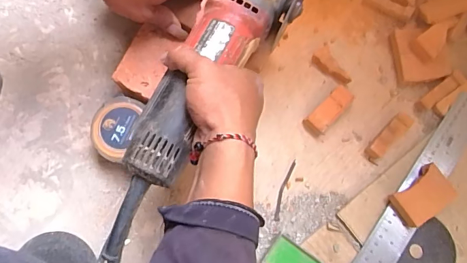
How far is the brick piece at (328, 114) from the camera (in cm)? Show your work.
Edge pixels: (308, 132), (349, 90)
Physical size ≈ 7.0 cm
Apparent size = √((349 - 308)² + (132 - 90)²) = 59 px
Focal length ≈ 390 px
Distance from the camera = focal length · physical size / apparent size = 390 · 7.0 / 59 = 46.3 cm
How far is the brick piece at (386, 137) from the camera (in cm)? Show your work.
Edge pixels: (408, 115), (368, 159)
Physical size ≈ 7.0 cm
Apparent size = √((408 - 368)² + (159 - 115)²) = 59 px
Distance from the camera = focal length · physical size / apparent size = 390 · 7.0 / 59 = 46.3 cm
